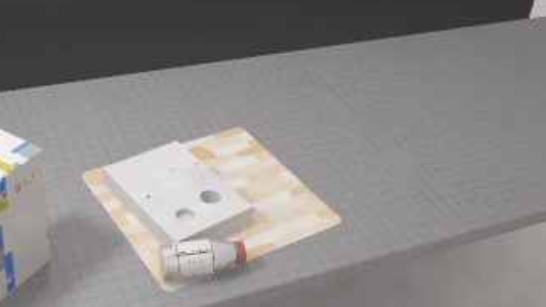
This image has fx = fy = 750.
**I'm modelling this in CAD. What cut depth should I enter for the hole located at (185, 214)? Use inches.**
0.4 inches

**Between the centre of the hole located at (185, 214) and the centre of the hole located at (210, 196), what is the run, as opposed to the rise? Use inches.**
2.2 inches

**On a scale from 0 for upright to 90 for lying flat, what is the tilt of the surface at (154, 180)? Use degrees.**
90°

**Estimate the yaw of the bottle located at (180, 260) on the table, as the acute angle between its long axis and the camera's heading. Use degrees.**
68°

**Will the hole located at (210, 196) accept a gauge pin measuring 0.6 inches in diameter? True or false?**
True

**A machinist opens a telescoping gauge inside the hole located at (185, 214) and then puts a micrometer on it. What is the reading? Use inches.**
1.1 inches

